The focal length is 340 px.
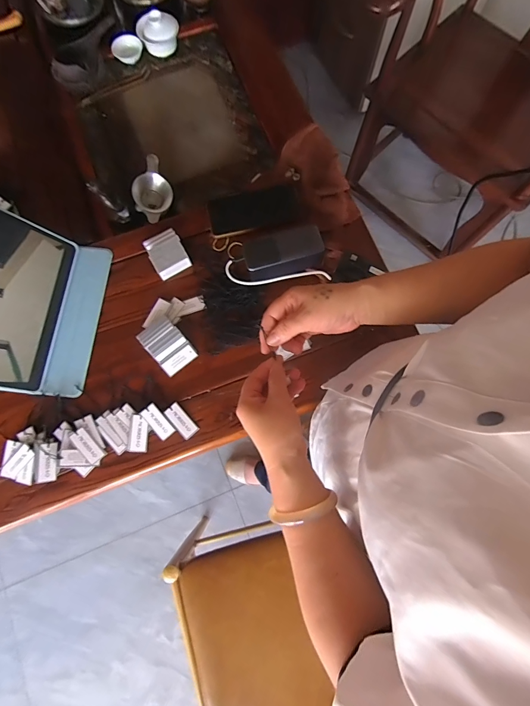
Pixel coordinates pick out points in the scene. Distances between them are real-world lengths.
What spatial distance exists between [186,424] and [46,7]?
3.063 ft

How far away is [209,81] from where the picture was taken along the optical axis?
0.745m

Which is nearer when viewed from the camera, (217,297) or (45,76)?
(217,297)

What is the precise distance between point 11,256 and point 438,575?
26.57 inches

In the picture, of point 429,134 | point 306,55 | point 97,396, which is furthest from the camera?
point 306,55

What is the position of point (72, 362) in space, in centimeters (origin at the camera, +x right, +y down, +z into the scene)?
(-32.1, 1.5, 57.3)

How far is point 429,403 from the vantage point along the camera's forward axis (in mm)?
223

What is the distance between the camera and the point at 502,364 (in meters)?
0.199

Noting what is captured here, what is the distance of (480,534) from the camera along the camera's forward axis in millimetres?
163

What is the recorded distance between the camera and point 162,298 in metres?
0.599

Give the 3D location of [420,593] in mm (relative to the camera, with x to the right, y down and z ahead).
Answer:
(81, 126, 179)

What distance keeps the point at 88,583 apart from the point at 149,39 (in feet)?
5.392

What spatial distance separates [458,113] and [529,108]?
0.221m

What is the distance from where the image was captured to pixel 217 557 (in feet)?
2.585

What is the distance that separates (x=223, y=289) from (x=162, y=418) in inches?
9.41

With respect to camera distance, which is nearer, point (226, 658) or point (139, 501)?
point (226, 658)

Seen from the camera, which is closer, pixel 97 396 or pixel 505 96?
pixel 97 396

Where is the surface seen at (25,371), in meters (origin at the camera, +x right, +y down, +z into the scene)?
(-0.382, 0.030, 0.547)

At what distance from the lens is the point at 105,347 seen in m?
0.586

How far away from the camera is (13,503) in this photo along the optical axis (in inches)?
21.45

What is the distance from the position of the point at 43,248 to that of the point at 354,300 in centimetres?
53.3

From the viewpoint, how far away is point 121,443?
545 mm

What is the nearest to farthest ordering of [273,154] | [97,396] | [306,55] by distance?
[97,396] → [273,154] → [306,55]
